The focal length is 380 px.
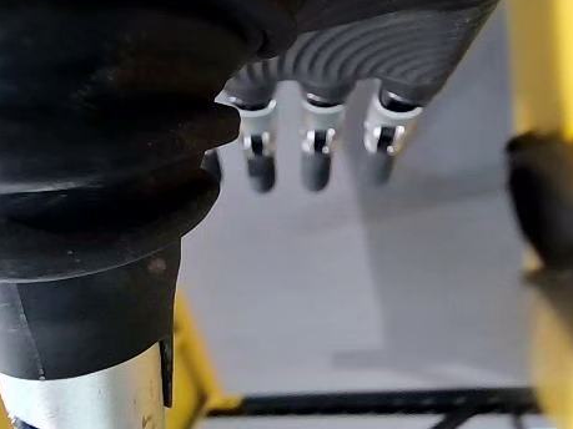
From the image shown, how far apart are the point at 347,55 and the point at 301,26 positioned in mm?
21

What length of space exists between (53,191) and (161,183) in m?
0.017

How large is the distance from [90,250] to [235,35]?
37mm

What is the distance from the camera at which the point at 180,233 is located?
6.4 centimetres

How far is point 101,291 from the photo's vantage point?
0.205 ft

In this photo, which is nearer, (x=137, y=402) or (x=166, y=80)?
(x=166, y=80)

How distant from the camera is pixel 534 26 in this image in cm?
19.4

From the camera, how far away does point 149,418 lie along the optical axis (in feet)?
0.253

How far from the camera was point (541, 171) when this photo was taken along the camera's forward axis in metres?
0.186

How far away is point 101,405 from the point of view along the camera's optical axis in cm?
7.0

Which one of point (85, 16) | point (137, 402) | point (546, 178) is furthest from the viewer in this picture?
point (546, 178)

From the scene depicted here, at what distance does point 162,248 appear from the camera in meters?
0.062

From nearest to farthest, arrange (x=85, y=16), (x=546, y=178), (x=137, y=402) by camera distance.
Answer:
1. (x=85, y=16)
2. (x=137, y=402)
3. (x=546, y=178)

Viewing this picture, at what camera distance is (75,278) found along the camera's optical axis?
0.059 meters

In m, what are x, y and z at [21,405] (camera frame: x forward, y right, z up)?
(0.067, -0.049, -0.036)

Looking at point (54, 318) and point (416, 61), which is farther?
point (416, 61)

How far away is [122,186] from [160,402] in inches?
1.93

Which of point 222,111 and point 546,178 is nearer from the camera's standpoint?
point 222,111

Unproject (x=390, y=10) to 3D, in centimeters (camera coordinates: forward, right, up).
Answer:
(7.5, 2.0, 3.9)

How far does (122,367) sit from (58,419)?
1.5 cm

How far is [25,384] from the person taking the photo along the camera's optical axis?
0.067m

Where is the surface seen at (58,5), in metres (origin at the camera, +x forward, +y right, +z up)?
(0.044, -0.027, 0.025)
